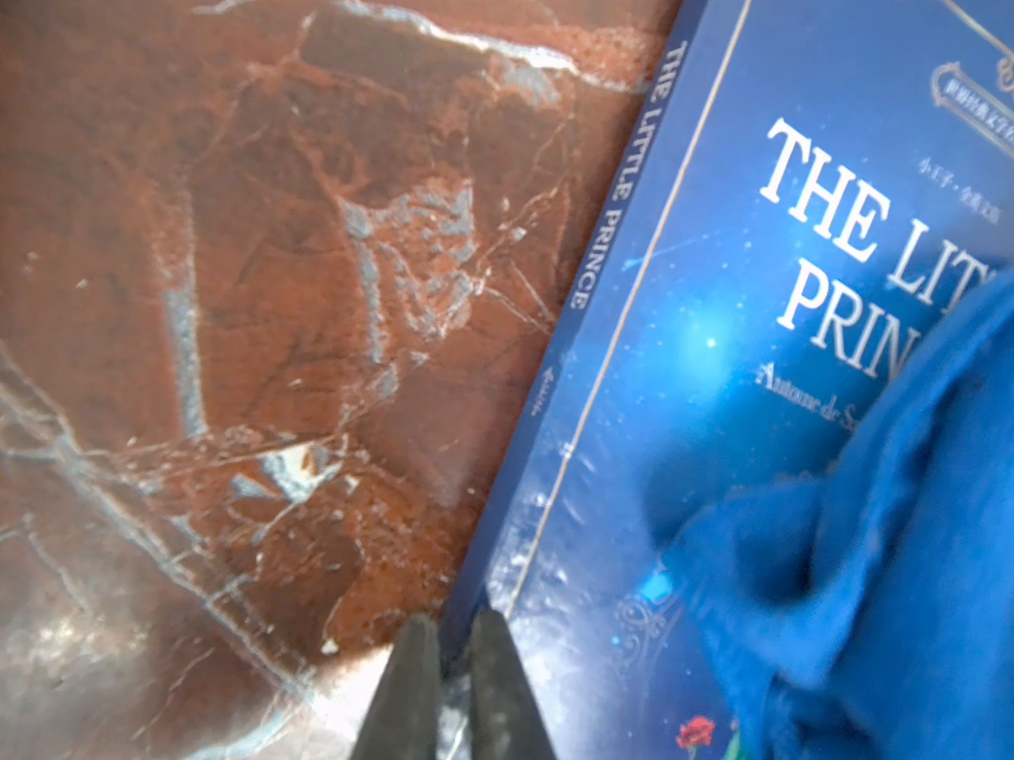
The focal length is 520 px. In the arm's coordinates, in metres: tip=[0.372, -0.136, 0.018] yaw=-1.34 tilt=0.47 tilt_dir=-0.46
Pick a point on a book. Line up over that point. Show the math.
Book: pixel (880, 142)
Where the gripper would land: (446, 619)
Offset right in the picture ~ 0.097 m
Offset up in the picture ~ 0.088 m
Picture right, in the arm's axes = (cos(yaw), sin(yaw)) = (cos(-1.34), sin(-1.34)) = (0.229, -0.973)
Picture up, in the arm's axes = (-sin(yaw), cos(yaw)) = (0.973, 0.229)
Move = offset right * picture right + offset up * picture up = 0.097 * (0.229, -0.973) + 0.088 * (0.973, 0.229) = (0.108, -0.074) m
New position = tip + move = (0.372, -0.136) + (0.108, -0.074) = (0.480, -0.210) m
Length of the move = sqrt(0.108**2 + (-0.074)**2) = 0.131 m
Lined up already (within 0.02 m)? 0.131 >= 0.02, so no
